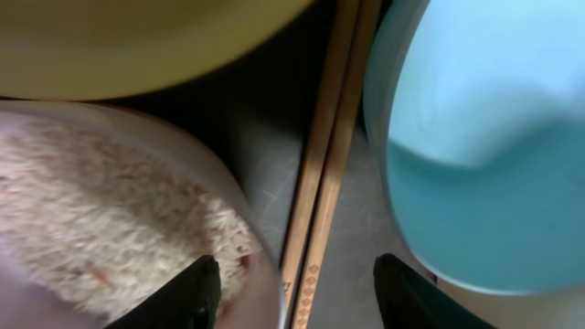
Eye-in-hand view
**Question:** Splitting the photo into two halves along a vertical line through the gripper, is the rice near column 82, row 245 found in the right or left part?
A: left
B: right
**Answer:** A

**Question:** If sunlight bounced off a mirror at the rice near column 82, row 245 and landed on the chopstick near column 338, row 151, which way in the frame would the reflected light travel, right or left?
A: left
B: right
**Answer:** B

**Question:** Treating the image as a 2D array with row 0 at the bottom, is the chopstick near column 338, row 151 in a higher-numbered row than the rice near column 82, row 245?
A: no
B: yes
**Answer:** B

